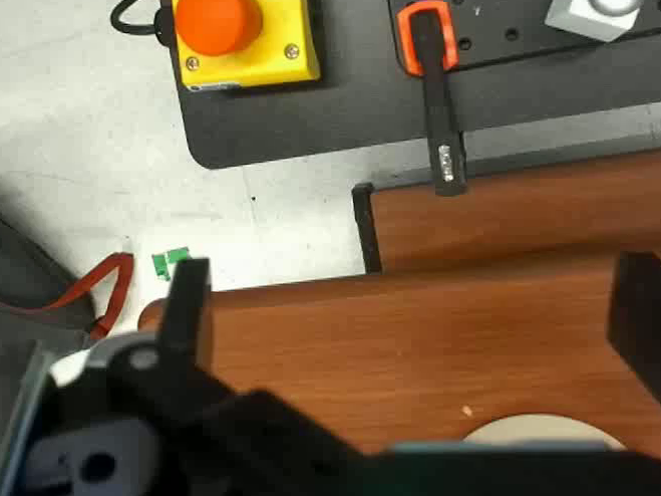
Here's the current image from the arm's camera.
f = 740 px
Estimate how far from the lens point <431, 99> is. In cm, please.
41.5

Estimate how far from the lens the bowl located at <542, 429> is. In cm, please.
41.9

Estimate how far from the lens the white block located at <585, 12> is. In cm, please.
36.5

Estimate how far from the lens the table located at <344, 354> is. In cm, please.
43.8

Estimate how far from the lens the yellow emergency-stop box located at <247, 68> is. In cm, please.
41.4

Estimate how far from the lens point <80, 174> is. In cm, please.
133.3

